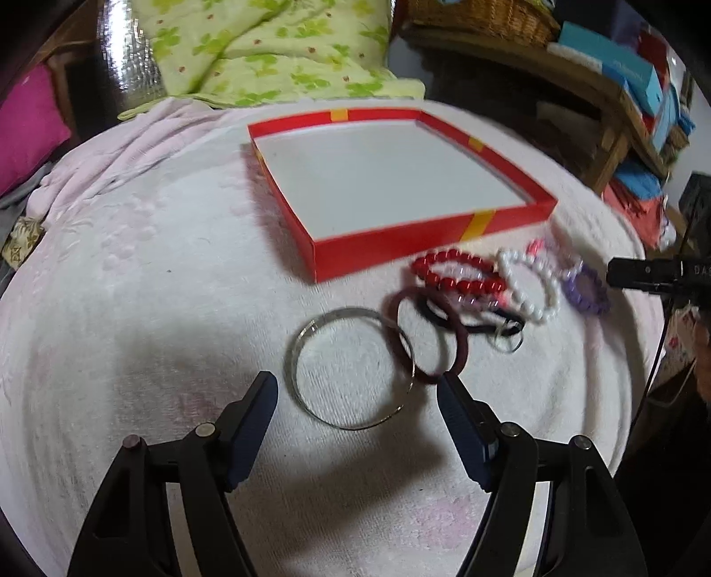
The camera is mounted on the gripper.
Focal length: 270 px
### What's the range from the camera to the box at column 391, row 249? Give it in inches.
about 6.5 inches

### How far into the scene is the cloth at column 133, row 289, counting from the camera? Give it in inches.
about 6.2 inches

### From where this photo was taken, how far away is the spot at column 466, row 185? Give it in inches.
about 9.7 inches

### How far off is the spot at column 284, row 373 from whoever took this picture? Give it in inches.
about 5.3 inches

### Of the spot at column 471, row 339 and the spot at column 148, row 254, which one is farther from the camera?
the spot at column 148, row 254

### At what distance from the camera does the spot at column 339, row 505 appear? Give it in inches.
about 3.9 inches

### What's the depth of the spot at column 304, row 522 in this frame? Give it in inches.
about 3.6 inches

